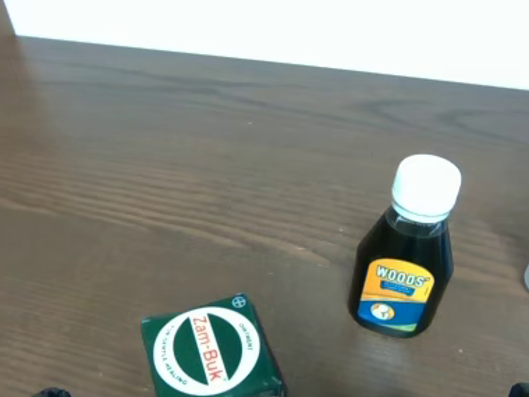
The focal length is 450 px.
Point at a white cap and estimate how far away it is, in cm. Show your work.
Location: (429, 174)
Opposite edges: (417, 222), (434, 157)
Size in pixels = √((434 − 417)² + (222 − 157)²) = 67 px
Real size ≈ 3.2 cm
Depth = focal length × real size / size in pixels = 450 × 3.2 / 67 = 21.5 cm
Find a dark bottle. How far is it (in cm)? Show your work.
Location: (404, 252)
Opposite edges: (369, 231), (451, 258)
Size in pixels = √((451 − 369)² + (258 − 231)²) = 86 px
Real size ≈ 4.6 cm
Depth = focal length × real size / size in pixels = 450 × 4.6 / 86 = 24.1 cm
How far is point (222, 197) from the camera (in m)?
0.381
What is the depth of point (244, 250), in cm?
33.6
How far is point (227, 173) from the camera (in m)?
0.407
